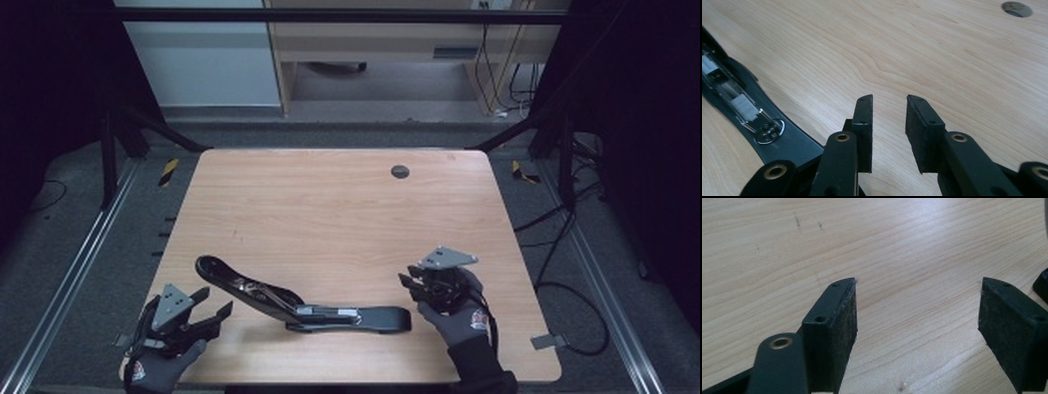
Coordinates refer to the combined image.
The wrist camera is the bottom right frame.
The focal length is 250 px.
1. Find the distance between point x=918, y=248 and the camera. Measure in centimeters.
22.7
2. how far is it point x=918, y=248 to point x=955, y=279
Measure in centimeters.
4.8
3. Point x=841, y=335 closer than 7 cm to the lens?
No.
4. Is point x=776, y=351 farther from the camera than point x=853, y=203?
No.
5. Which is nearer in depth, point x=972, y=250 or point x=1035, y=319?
point x=1035, y=319
